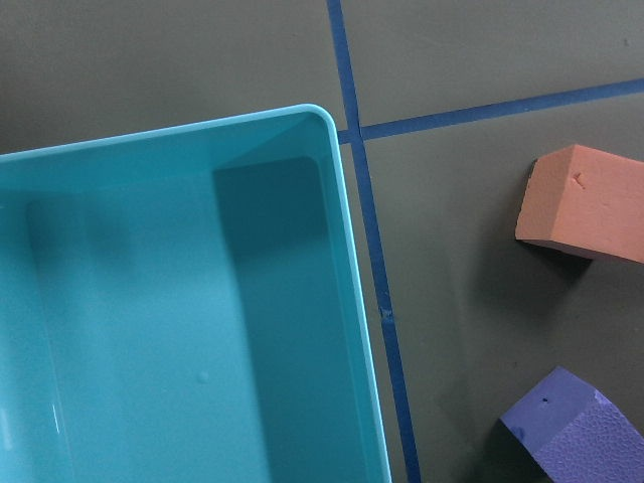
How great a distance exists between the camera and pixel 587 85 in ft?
1.108

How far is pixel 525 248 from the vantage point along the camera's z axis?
1.122ft

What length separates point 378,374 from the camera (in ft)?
1.135

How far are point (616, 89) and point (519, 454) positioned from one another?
0.909 ft

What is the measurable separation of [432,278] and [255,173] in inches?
5.90

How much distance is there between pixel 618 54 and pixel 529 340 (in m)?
0.217

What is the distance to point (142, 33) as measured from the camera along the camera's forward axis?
0.338 metres

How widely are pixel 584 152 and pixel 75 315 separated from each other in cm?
36.2

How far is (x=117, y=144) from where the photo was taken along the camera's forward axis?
24.3 centimetres

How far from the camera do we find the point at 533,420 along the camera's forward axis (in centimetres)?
32.1

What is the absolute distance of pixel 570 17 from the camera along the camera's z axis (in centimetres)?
33.6

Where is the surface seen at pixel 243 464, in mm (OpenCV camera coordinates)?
(-59, 162, 345)

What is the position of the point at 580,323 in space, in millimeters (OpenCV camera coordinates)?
(189, 58, 344)

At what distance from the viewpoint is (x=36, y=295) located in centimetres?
33.8

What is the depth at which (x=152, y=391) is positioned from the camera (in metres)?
0.343

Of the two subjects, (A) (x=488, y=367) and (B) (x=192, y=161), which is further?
(A) (x=488, y=367)

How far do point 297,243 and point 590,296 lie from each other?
218 millimetres

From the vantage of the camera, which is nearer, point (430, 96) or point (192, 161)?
point (192, 161)

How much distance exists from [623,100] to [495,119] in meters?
0.094

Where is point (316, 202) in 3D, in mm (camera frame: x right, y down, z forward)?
(-4, -30, 339)
